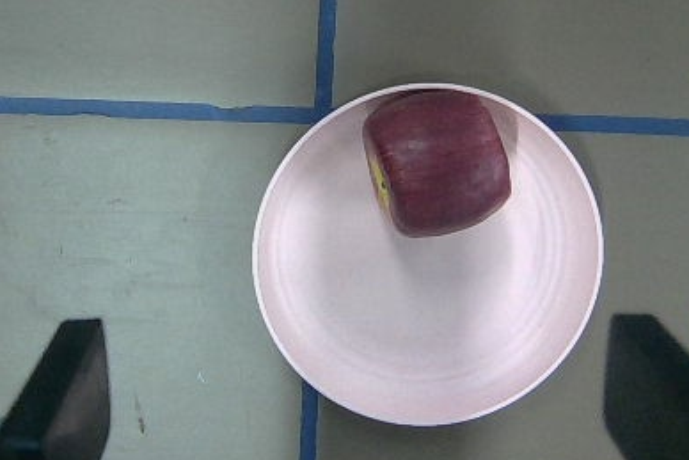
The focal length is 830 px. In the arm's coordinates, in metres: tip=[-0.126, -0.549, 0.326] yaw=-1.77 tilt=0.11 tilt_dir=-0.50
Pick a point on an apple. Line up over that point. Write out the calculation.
Apple: at (432, 144)
Spot straight below the gripper: (311, 149)
Error right in the image ≈ 0.060 m
Error up in the image ≈ 0.007 m
Image right, in the arm's axes = (cos(yaw), sin(yaw)) = (cos(-1.77), sin(-1.77)) = (-0.198, -0.980)
Image up, in the arm's axes = (-sin(yaw), cos(yaw)) = (0.980, -0.198)
Move = error right × image right + error up × image up = 0.060 × (-0.198, -0.980) + 0.007 × (0.980, -0.198) = (-0.005, -0.060) m
Target = tip + move = (-0.126, -0.549) + (-0.005, -0.060) = (-0.131, -0.609) m
Length of the move = √((-0.005)² + (-0.060)²) = 0.060 m
Lined up before moving (within 0.02 m)? 0.060 ≥ 0.02, so no
